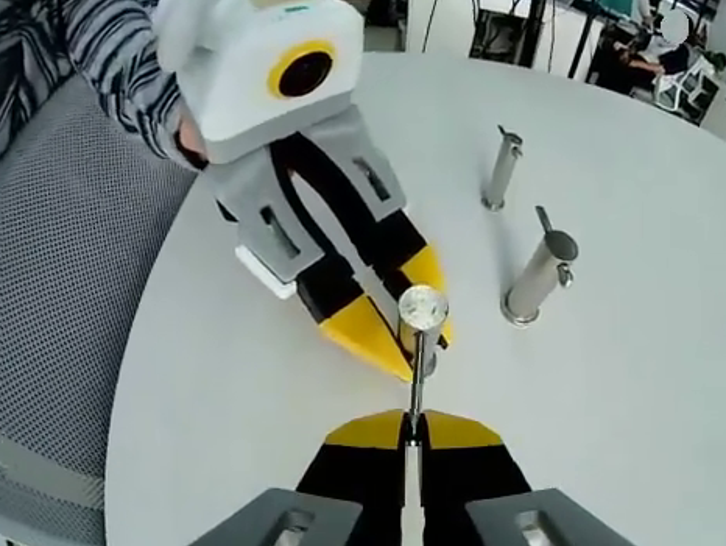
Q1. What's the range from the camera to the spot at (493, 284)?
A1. 202 mm

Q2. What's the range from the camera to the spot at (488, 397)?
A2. 163 mm

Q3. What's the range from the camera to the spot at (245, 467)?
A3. 147 mm

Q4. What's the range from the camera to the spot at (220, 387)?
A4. 173 mm

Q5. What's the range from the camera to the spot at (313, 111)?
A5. 135 mm

